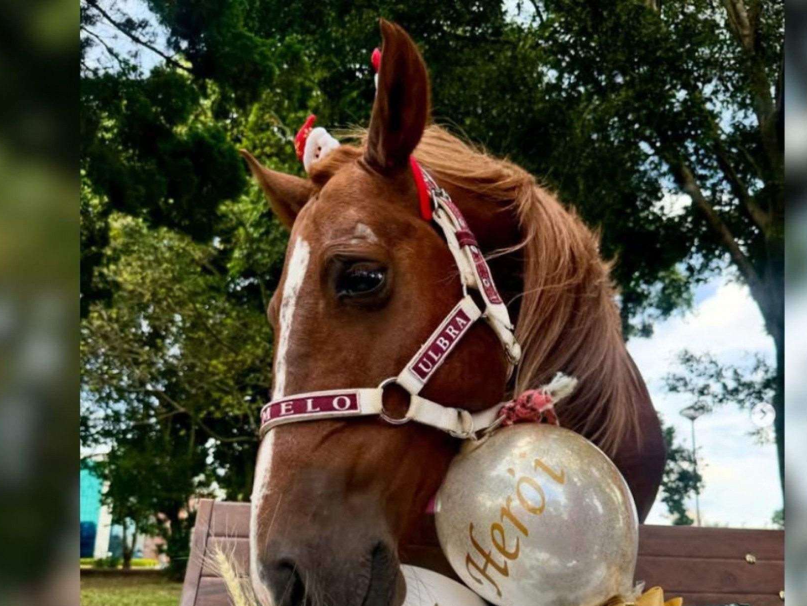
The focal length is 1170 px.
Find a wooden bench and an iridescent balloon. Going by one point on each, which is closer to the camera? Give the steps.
Wooden bench: pixel (658, 561), depth ≈ 168.9 cm
Iridescent balloon: pixel (538, 522), depth ≈ 123.3 cm
Comparison: 123.3 < 168.9
Answer: iridescent balloon
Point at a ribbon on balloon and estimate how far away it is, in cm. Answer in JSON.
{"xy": [637, 602], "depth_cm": 131.7}
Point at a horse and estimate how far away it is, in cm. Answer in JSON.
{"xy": [385, 321], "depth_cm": 129.1}
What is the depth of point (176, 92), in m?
2.23
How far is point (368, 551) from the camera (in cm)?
120.8
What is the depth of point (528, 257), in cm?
147.8
